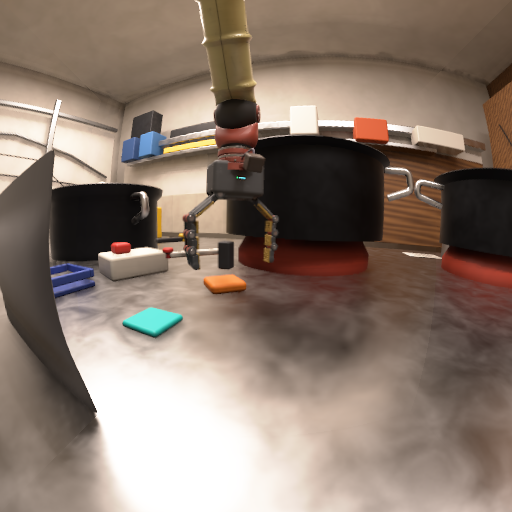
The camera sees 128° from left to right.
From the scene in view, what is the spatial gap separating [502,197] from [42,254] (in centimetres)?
86.1

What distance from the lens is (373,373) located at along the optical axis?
0.582 feet

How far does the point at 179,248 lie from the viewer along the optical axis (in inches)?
39.77

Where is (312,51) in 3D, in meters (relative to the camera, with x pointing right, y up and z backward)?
(0.527, 1.908, -1.493)

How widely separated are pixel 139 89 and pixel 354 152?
289.6 cm

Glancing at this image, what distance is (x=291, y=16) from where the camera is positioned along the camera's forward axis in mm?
1056

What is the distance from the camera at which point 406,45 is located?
3.487ft

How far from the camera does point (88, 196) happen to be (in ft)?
2.034

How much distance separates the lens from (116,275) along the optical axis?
1.456 ft

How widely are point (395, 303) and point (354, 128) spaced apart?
1.316m

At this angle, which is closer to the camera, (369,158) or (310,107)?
(369,158)

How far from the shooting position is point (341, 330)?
270 millimetres

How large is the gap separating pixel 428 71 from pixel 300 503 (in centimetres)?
277.9

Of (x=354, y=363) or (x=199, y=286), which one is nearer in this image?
(x=354, y=363)

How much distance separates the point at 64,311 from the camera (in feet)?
0.874

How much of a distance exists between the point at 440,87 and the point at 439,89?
0.035 metres

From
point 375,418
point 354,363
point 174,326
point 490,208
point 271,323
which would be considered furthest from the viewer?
point 490,208

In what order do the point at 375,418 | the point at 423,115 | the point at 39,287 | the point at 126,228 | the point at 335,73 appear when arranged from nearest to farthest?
the point at 39,287 < the point at 375,418 < the point at 126,228 < the point at 423,115 < the point at 335,73

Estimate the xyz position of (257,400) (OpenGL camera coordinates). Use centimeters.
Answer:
(0.1, -11.2, -15.4)

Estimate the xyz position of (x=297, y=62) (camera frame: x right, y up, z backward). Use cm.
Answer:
(40.0, 186.4, -163.3)

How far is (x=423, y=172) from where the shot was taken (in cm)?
120.9

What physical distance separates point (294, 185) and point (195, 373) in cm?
42.9
